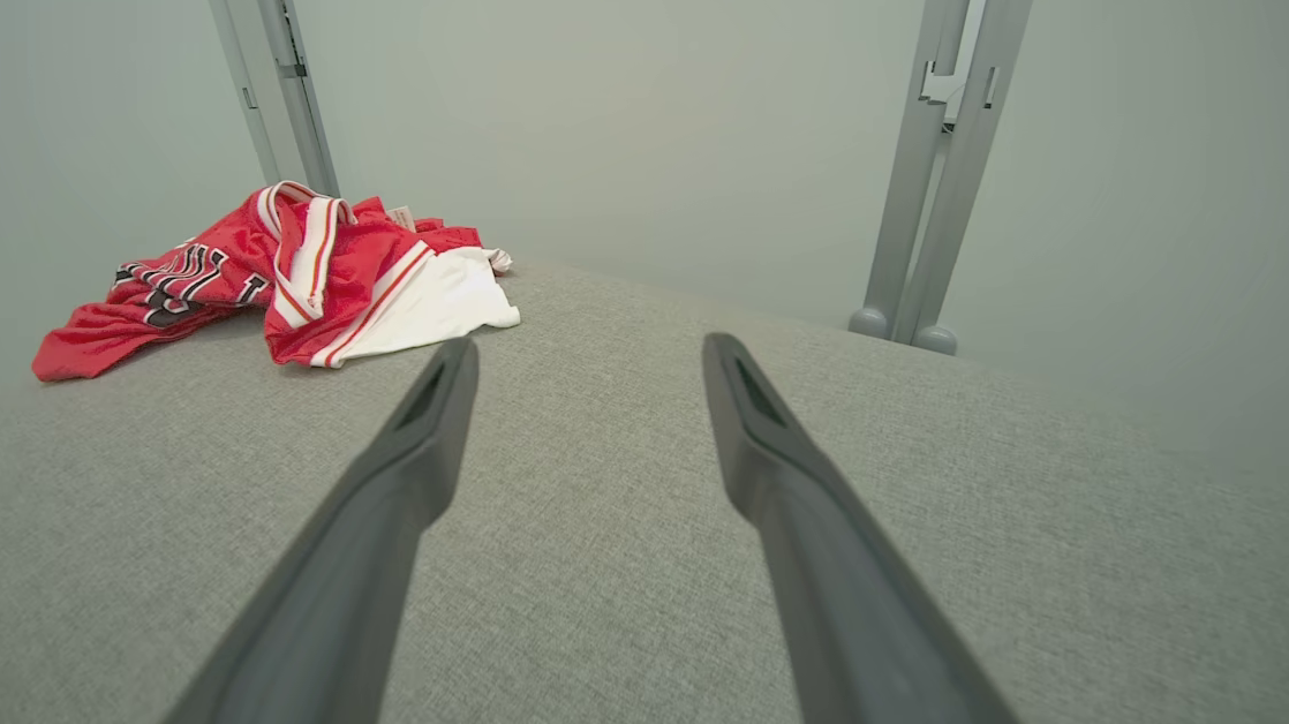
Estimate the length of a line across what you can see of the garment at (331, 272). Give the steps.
Physical size: about 28.7 cm
Edge pixels: (114, 284), (506, 264)
Apparent size = sqrt((506 - 114)^2 + (284 - 264)^2) = 393 px
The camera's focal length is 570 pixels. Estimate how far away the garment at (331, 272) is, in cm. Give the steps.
Distance = focal length * physical size / apparent size = 570 * 28.7 / 393 = 41.6 cm
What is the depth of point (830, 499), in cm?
7.3
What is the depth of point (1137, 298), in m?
0.494
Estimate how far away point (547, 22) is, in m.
0.728
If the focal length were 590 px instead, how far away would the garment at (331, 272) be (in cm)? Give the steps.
Distance = focal length * physical size / apparent size = 590 * 28.7 / 393 = 43.1 cm
